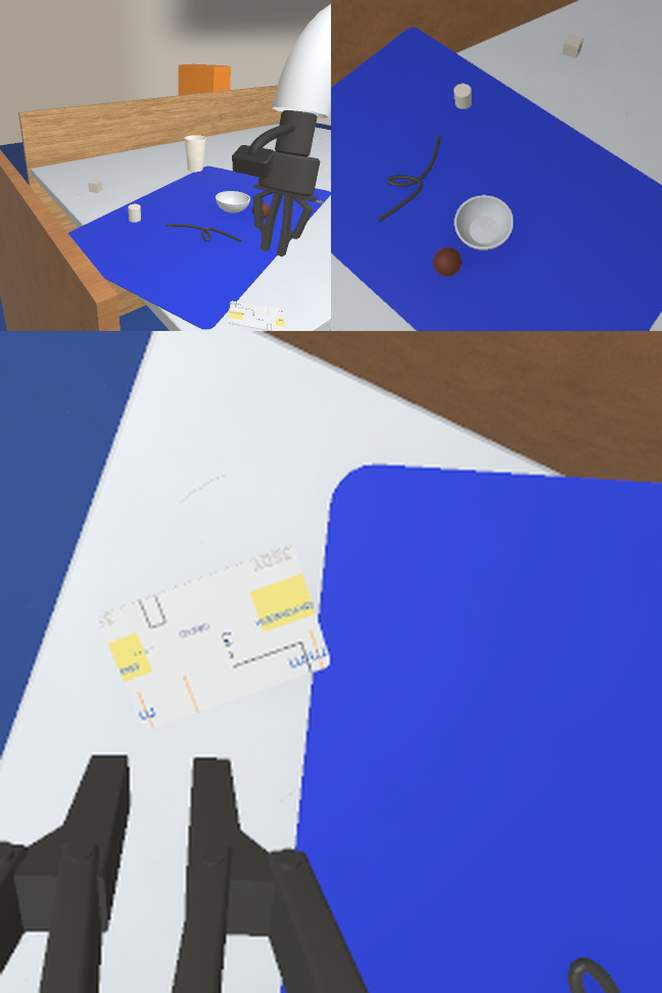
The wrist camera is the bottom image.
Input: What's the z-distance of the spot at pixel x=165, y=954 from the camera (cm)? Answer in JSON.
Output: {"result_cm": 30.4}
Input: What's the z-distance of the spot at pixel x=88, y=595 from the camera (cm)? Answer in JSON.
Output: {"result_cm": 25.5}
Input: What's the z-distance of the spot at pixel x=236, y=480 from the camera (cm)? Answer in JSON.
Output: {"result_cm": 25.5}
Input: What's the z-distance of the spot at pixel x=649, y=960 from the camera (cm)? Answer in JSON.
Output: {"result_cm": 35.2}
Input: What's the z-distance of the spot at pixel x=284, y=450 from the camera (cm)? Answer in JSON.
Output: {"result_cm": 25.6}
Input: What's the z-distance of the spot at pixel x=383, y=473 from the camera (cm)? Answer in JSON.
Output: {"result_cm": 26.4}
